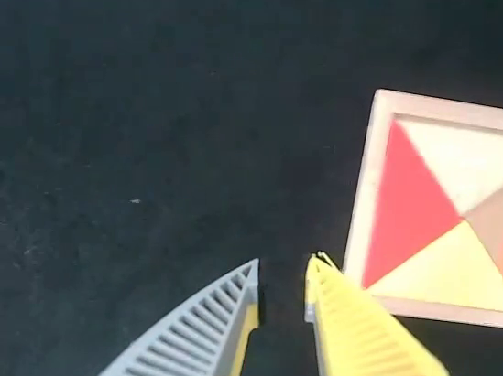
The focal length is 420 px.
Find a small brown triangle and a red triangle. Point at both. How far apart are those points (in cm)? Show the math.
Small brown triangle: pixel (487, 219), depth ≈ 23.1 cm
Red triangle: pixel (414, 213), depth ≈ 22.7 cm
Difference across the image ≈ 4.2 cm
Depth difference = 23.1 − 22.7 = 0.4 cm
Distance = √(difference across the image² + depth difference²) = √(4.2² + 0.4²) = 4.2 cm
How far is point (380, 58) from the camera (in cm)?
21.0
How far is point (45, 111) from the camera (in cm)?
20.7
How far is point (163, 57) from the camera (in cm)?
20.4
